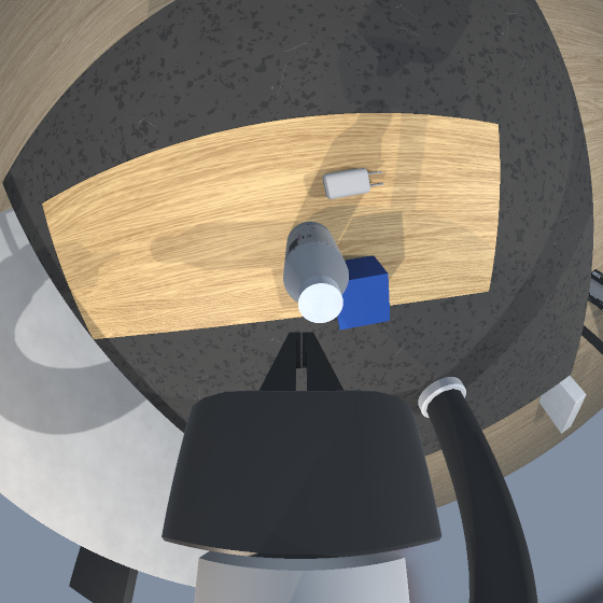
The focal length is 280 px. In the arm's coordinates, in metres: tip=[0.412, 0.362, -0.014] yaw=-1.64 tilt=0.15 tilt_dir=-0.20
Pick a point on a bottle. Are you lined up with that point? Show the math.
Bottle: at (314, 270)
Spot straight below the gripper: (300, 301)
Gap right in the picture ≈ 0.011 m
Gap up in the picture ≈ 0.014 m
Picture right, in the arm's axes = (cos(yaw), sin(yaw)) = (cos(-1.64), sin(-1.64)) = (-0.069, -0.998)
Picture up, in the arm's axes = (-sin(yaw), cos(yaw)) = (0.998, -0.069)
Move = gap right * picture right + gap up * picture up = 0.011 * (-0.069, -0.998) + 0.014 * (0.998, -0.069) = (0.013, -0.012) m
Target = tip + move = (0.412, 0.362) + (0.013, -0.012) = (0.425, 0.350) m
Length of the move = sqrt(0.013^2 + (-0.012)^2) = 0.018 m
Lined up (within 0.02 m)? 0.018 < 0.02, so yes
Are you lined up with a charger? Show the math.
Charger: at (348, 183)
Spot straight below the gripper: (300, 301)
Gap right in the picture ≈ 0.050 m
Gap up in the picture ≈ 0.069 m
Picture right, in the arm's axes = (cos(yaw), sin(yaw)) = (cos(-1.64), sin(-1.64)) = (-0.069, -0.998)
Picture up, in the arm's axes = (-sin(yaw), cos(yaw)) = (0.998, -0.069)
Move = gap right * picture right + gap up * picture up = 0.050 * (-0.069, -0.998) + 0.069 * (0.998, -0.069) = (0.065, -0.055) m
Target = tip + move = (0.412, 0.362) + (0.065, -0.055) = (0.477, 0.307) m
Length of the move = sqrt(0.065^2 + (-0.055)^2) = 0.085 m
Lined up (within 0.02 m)? 0.085 >= 0.02, so no
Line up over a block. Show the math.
Block: at (365, 294)
Spot straight below the gripper: (300, 301)
Gap right in the picture ≈ 0.068 m
Gap up in the picture ≈ -0.037 m, after correcting for the viewing angle (in raw pixels, the point is above the landing spot)
Picture right, in the arm's axes = (cos(yaw), sin(yaw)) = (cos(-1.64), sin(-1.64)) = (-0.069, -0.998)
Picture up, in the arm's axes = (-sin(yaw), cos(yaw)) = (0.998, -0.069)
Move = gap right * picture right + gap up * picture up = 0.068 * (-0.069, -0.998) + (-0.037) * (0.998, -0.069) = (-0.042, -0.065) m
Target = tip + move = (0.412, 0.362) + (-0.042, -0.065) = (0.370, 0.297) m
Length of the move = sqrt((-0.042)^2 + (-0.065)^2) = 0.077 m
Lined up before the move (within 0.02 m)? 0.077 >= 0.02, so no
